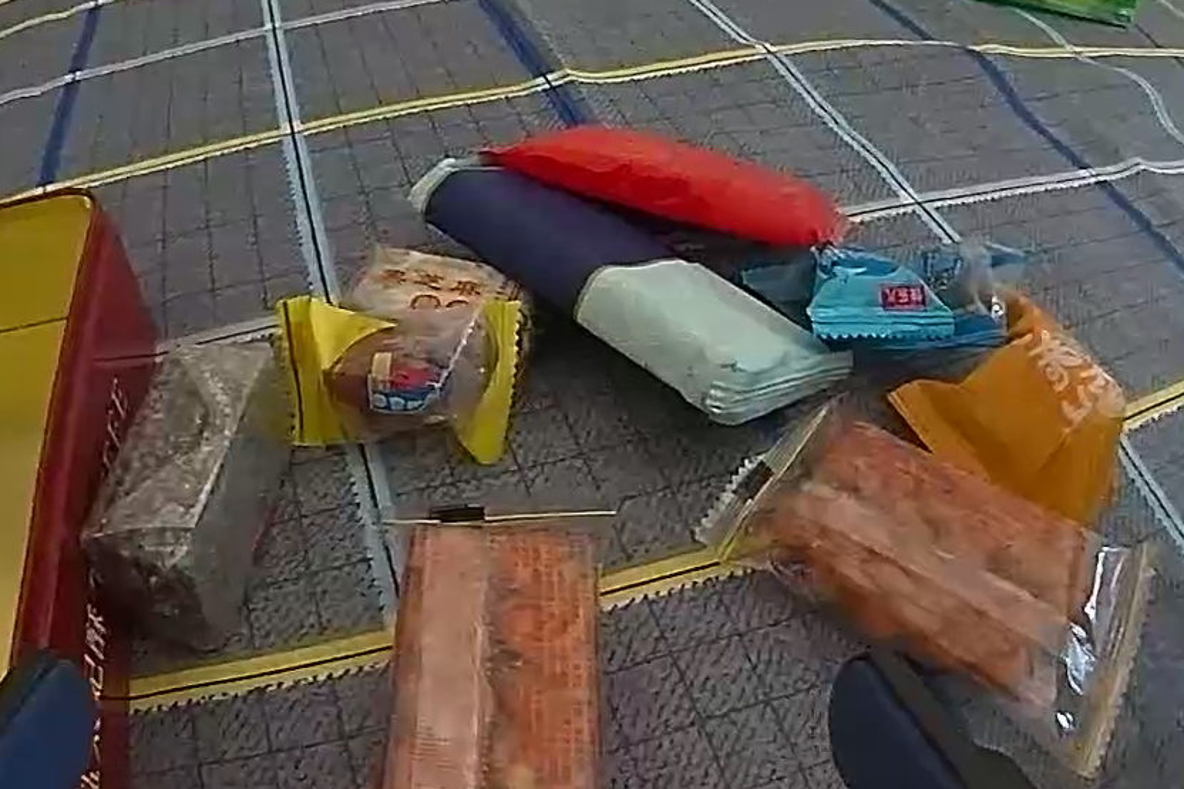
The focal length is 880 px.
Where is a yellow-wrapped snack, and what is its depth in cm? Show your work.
Position in the image: (369, 378)
Opposite edges: (288, 378), (515, 382)
Apparent size = sqrt((515 - 288)**2 + (382 - 378)**2) = 227 px
Physical size ~ 5.5 cm
Distance from the camera = focal length * physical size / apparent size = 880 * 5.5 / 227 = 21.3 cm
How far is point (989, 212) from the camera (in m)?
0.271
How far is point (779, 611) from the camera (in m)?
0.184
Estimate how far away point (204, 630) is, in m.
0.179
